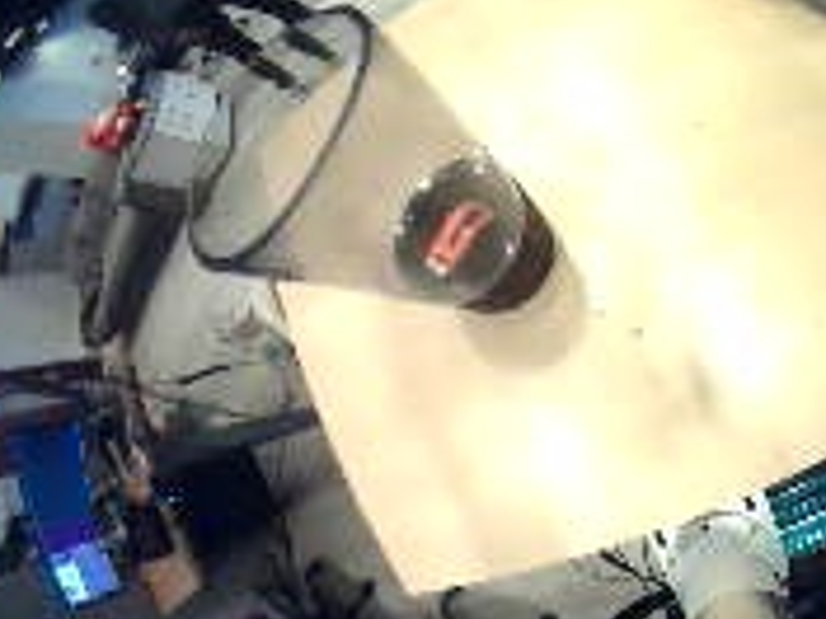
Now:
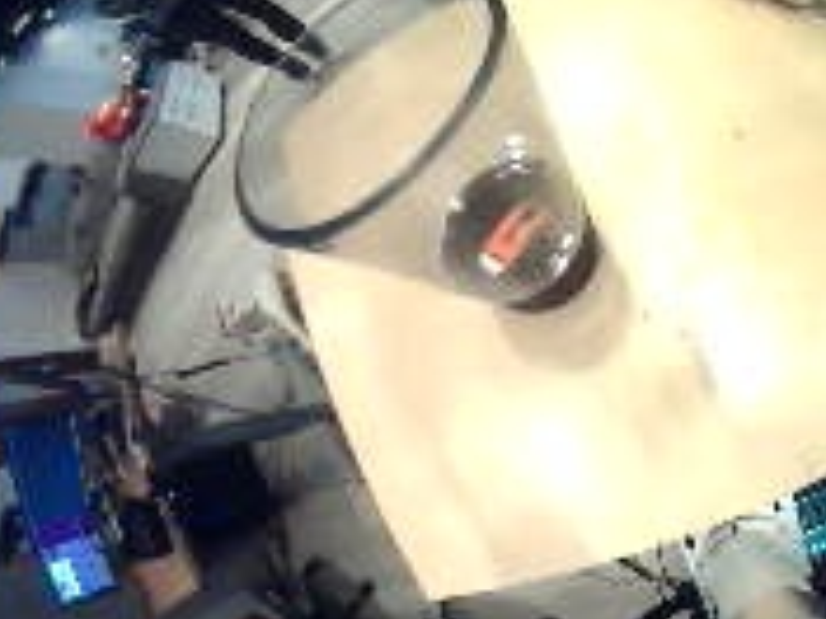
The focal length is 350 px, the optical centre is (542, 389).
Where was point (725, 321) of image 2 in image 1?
[685, 315]
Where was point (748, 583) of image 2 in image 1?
[713, 583]
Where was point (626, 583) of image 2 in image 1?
[615, 581]
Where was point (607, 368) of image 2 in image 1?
[567, 366]
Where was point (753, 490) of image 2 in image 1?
[722, 486]
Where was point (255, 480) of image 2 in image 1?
[257, 481]
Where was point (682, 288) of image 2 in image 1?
[640, 283]
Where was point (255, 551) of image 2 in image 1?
[259, 551]
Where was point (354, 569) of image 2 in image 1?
[356, 569]
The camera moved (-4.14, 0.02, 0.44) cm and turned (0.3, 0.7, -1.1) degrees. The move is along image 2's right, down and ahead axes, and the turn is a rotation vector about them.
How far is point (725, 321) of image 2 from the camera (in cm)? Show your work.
In image 1: (685, 315)
Lens distortion: too large to triangulate
Depth ≈ 29.6 cm
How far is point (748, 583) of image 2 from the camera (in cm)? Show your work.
In image 1: (713, 583)
Lens distortion: too large to triangulate
Depth ≈ 26.6 cm
